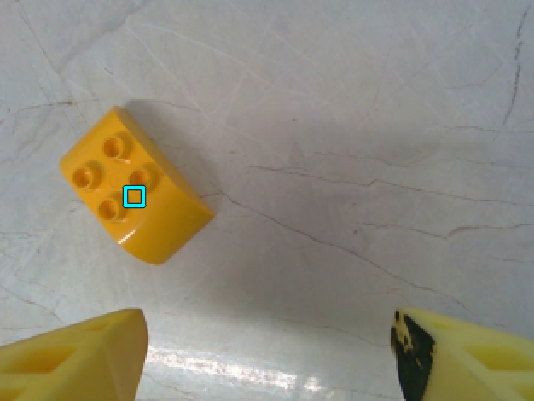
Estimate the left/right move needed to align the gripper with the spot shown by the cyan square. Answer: left by 4.9 centimetres
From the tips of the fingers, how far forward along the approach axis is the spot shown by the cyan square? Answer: roughly 4.1 centimetres
